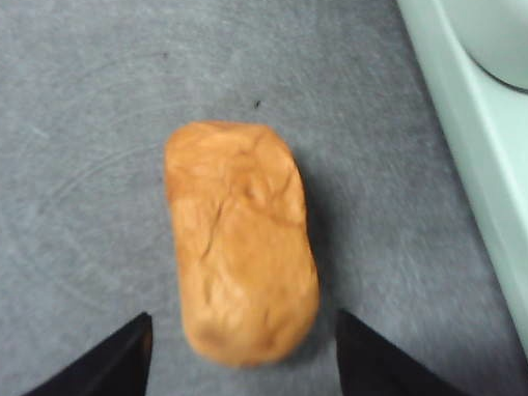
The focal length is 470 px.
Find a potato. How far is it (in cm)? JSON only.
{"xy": [241, 239], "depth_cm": 15.1}
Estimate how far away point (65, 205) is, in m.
0.205
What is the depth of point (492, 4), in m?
0.139
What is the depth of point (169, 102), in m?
0.216
